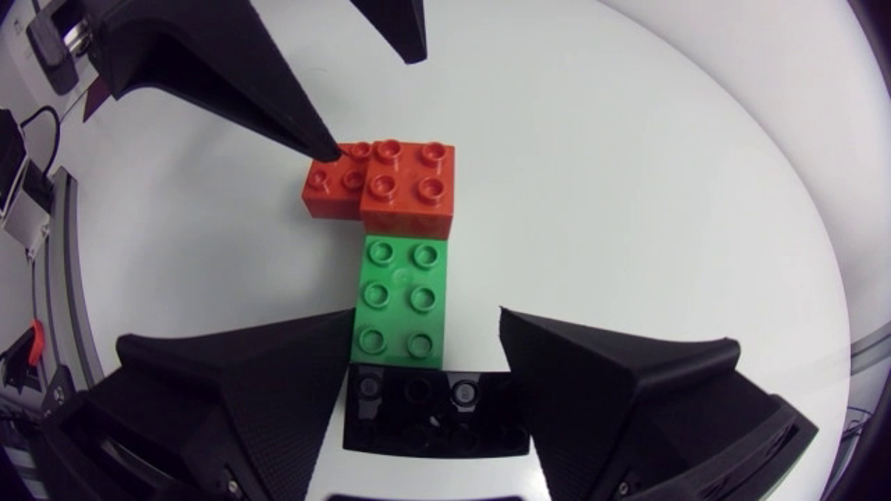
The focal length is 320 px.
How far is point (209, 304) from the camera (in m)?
0.16
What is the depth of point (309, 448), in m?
0.07
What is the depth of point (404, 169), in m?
0.12
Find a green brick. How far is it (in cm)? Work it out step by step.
Pixel: (400, 305)
Edges: (358, 298), (444, 304)
Size in pixels = √((444 − 358)² + (304 − 298)²) = 86 px
Real size ≈ 3.6 cm
Distance = focal length × real size / size in pixels = 320 × 3.6 / 86 = 13.4 cm
